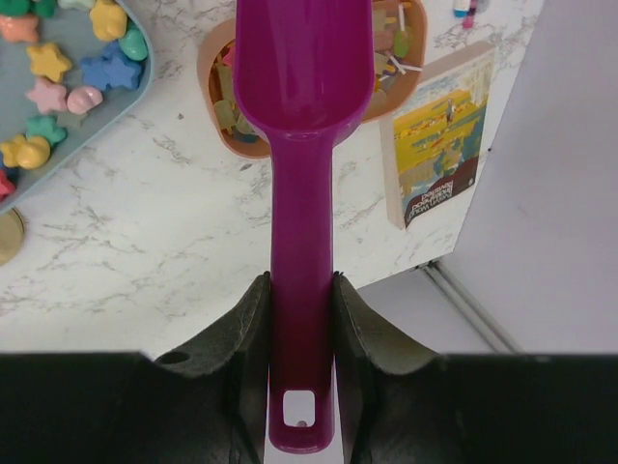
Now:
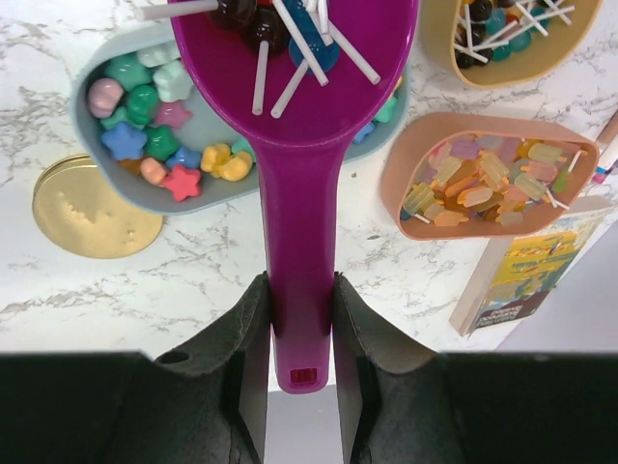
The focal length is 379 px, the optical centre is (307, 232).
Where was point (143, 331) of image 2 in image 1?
[81, 317]
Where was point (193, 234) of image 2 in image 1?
[62, 223]
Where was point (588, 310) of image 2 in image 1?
[523, 163]
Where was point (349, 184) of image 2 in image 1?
[182, 126]
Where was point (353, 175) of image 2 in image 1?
[180, 117]
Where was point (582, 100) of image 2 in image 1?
out of view
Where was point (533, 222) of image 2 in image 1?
[396, 96]
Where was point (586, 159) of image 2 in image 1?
[413, 10]
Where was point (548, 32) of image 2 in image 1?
out of view
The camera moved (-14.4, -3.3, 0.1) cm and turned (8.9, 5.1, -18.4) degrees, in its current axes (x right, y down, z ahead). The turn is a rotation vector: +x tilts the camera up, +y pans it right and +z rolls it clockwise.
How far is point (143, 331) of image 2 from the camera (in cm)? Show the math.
Same point in image 1: (81, 317)
Lens distortion: small
With the camera's turn undone = (81, 317) rotated by (-8.9, -5.1, 18.4) degrees = (-3, 297)
Disparity in x = -3 − 143 = -146 px
Pixels from centre = -3 − 307 = -310 px
Depth = (focal length × move right − pixels from centre × move ahead) ÷ disparity = (379 × (-14.4) − (-310) × 0.1) ÷ (-146) = (-5457.6 − (-31)) ÷ (-146) = -5426.6 ÷ (-146) = 37.2 cm
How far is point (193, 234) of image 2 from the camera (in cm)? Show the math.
Same point in image 1: (62, 223)
Lens distortion: small
With the camera's turn undone = (62, 223) rotated by (-8.9, -5.1, 18.4) degrees = (21, 195)
Disparity in x = 21 − 193 = -172 px
Pixels from centre = 21 − 307 = -286 px
Depth = (focal length × move right − pixels from centre × move ahead) ÷ disparity = (379 × (-14.4) − (-286) × 0.1) ÷ (-172) = (-5457.6 − (-28.6)) ÷ (-172) = -5429 ÷ (-172) = 31.6 cm
